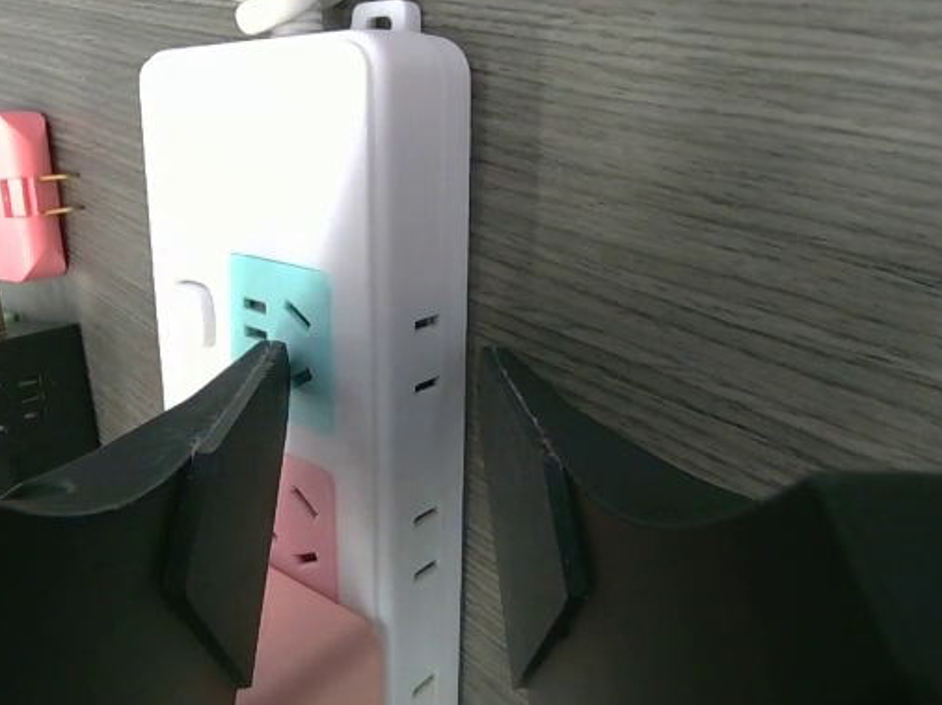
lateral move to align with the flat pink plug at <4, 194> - 146 mm to the left
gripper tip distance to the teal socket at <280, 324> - 23 mm
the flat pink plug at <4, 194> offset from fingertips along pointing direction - 116 mm
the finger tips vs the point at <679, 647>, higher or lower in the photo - higher
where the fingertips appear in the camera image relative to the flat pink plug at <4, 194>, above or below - below
